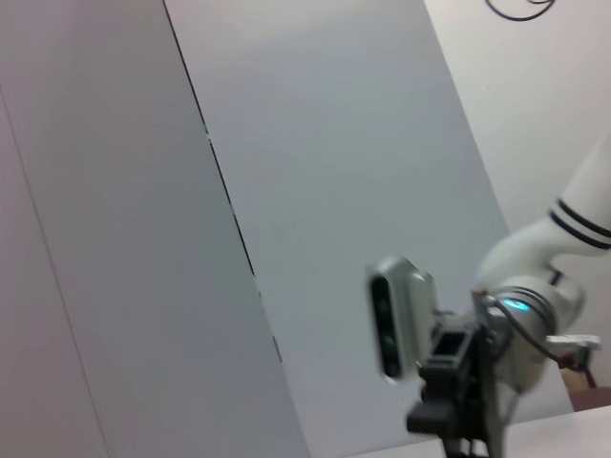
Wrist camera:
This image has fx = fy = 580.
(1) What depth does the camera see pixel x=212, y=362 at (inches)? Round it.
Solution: It's about 31 in away.
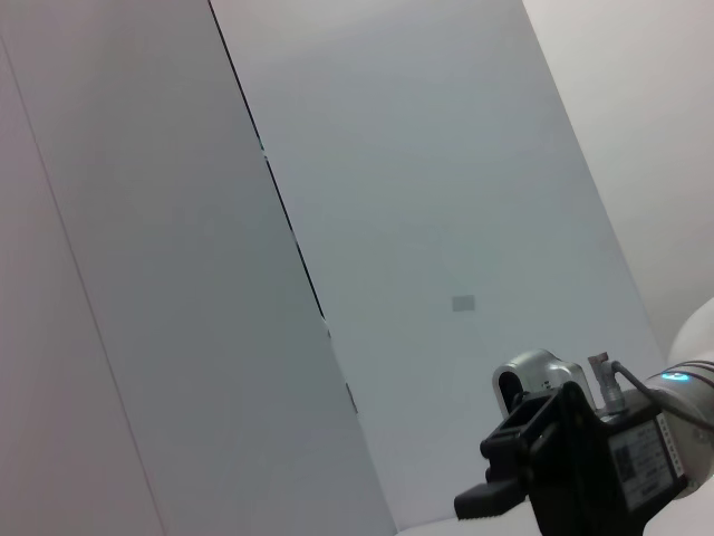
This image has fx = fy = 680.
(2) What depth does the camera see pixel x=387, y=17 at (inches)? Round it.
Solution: It's about 36 in away.
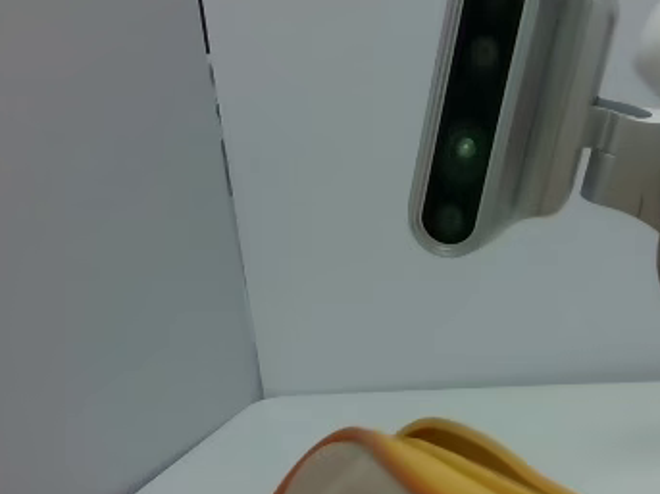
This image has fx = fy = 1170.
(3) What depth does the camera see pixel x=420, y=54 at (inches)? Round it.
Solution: It's about 34 in away.
